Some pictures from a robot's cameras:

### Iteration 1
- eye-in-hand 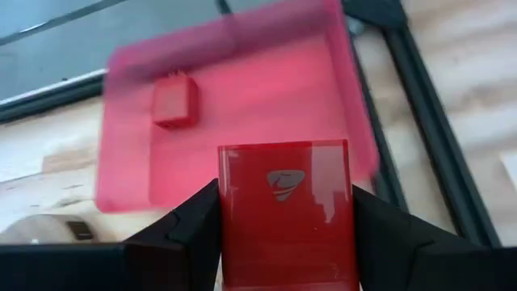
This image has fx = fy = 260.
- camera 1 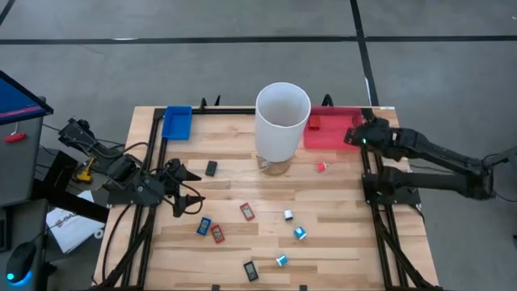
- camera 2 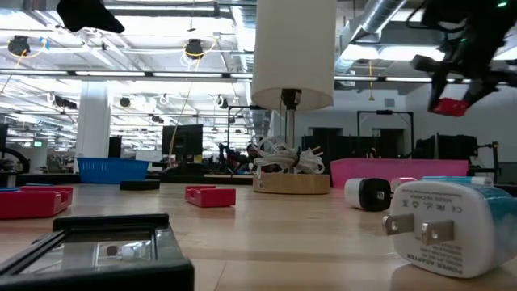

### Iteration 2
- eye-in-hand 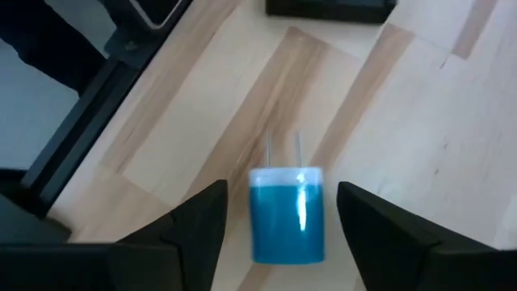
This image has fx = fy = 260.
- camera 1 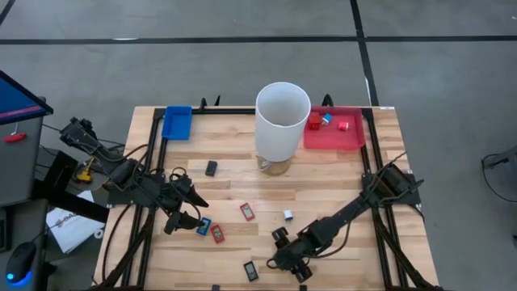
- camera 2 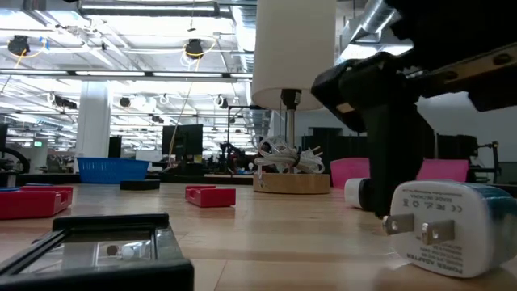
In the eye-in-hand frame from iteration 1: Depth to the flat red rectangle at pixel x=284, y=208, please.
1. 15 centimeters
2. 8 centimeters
2
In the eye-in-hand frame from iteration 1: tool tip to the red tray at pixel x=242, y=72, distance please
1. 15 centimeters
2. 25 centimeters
2
